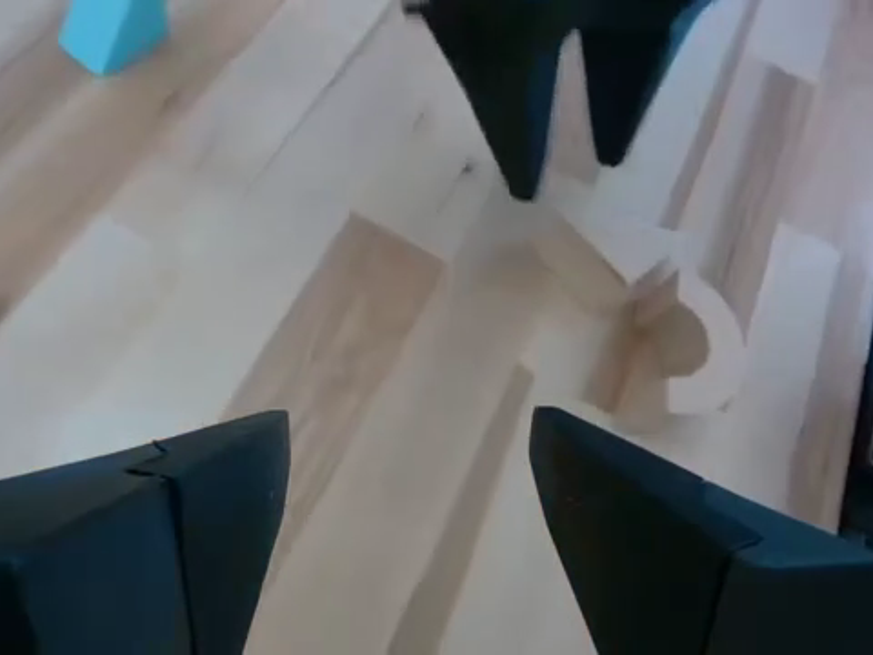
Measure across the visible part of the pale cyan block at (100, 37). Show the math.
Actual size: about 4.5 cm
Opposite edges: (60, 37), (164, 37)
Size in pixels = 164 - 60 = 104 px
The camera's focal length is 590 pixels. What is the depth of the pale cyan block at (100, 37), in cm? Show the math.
Distance = focal length * actual size / size in pixels = 590 * 4.5 / 104 = 25.5 cm
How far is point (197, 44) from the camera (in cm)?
27.5
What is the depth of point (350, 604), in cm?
19.8
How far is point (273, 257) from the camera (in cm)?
24.1
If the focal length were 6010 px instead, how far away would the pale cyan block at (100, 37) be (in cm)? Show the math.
Distance = focal length * actual size / size in pixels = 6010 * 4.5 / 104 = 260.0 cm
